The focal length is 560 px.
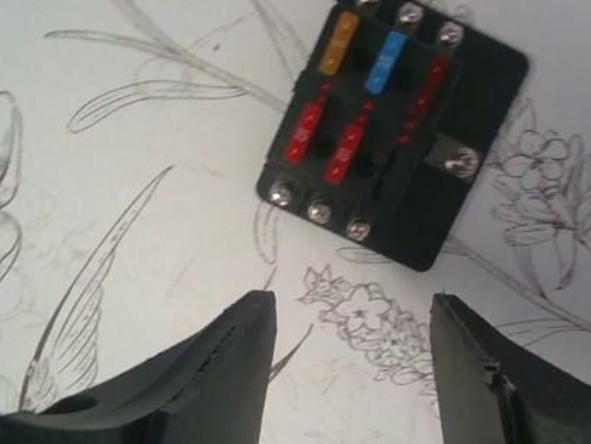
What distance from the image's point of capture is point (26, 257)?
226 millimetres

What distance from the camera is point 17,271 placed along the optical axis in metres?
0.227

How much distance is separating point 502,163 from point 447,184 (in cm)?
2.3

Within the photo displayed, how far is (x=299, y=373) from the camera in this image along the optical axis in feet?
0.714

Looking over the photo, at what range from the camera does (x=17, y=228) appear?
0.737 feet

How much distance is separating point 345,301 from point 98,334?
0.318 ft

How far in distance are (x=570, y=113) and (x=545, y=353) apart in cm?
9.0

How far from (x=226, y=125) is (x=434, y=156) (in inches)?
2.99

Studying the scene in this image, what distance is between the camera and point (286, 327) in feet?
0.709

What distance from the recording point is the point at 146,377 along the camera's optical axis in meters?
0.089

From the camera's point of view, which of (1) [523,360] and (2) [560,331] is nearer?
(1) [523,360]

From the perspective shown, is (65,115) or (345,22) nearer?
(345,22)

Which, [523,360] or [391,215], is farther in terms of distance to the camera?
[391,215]

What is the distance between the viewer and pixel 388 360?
0.213m

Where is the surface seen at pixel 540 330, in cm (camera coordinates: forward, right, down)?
(20.4, 9.3, 4.1)

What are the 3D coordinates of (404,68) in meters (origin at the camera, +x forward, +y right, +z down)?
(0.177, 0.035, -0.049)

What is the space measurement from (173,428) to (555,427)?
0.146 feet

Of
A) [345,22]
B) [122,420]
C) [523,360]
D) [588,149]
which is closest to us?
[122,420]

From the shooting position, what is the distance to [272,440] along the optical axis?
0.222m

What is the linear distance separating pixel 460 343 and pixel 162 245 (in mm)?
137

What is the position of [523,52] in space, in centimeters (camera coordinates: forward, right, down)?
(19.3, 8.1, -6.0)

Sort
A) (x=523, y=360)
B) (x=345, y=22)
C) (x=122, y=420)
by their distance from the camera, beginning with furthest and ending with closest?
(x=345, y=22), (x=523, y=360), (x=122, y=420)

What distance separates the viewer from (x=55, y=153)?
0.219m
